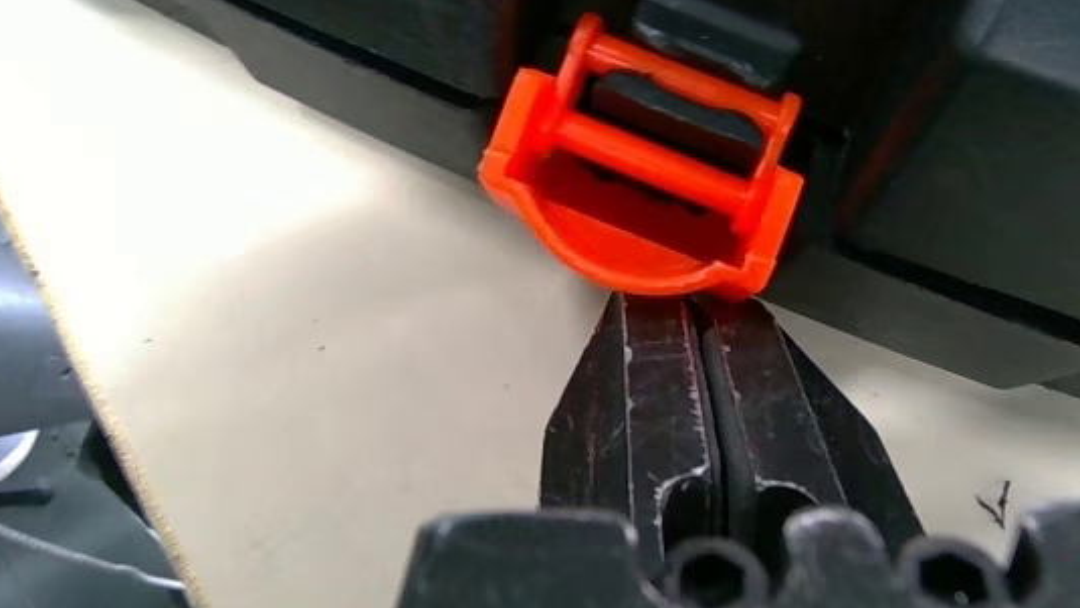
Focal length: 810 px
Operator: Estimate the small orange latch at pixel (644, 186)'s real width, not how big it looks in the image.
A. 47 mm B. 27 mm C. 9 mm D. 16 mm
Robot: B
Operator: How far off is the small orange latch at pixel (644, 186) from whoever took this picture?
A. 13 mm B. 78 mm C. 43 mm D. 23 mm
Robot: B
